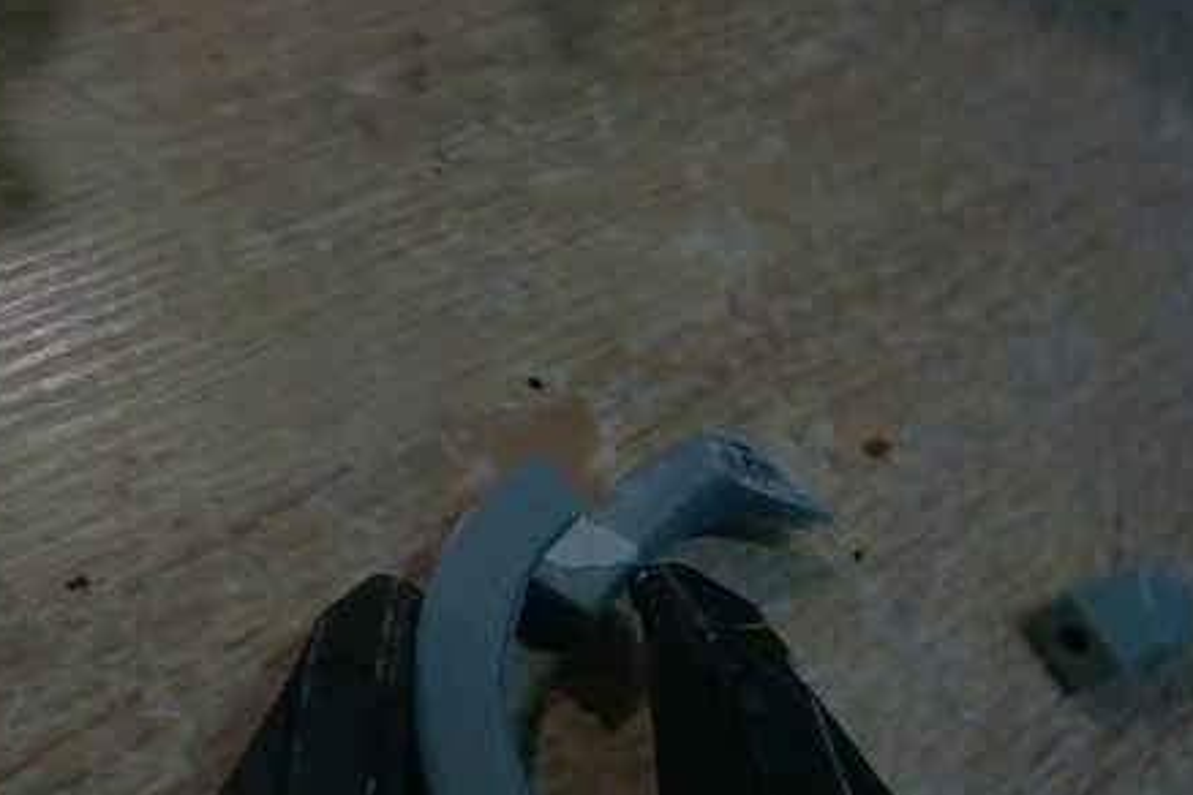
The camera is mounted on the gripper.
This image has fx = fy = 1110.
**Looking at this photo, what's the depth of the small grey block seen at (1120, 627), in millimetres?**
The small grey block seen at (1120, 627) sits about 123mm away.

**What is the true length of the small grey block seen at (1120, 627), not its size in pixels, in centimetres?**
1.8cm or so.

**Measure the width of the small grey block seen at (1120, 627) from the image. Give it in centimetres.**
I'd put it at 1.2cm.

